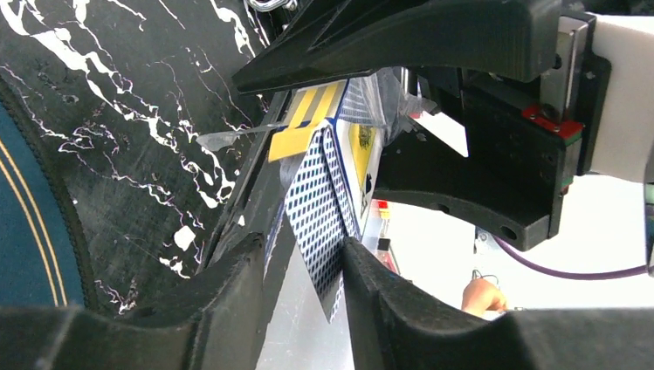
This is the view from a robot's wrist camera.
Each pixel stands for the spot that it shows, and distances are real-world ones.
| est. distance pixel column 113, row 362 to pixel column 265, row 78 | 134 millimeters |
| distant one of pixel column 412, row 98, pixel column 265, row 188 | Pixel column 265, row 188 |
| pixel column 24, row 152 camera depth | 183 millimeters |
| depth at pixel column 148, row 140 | 263 millimeters |
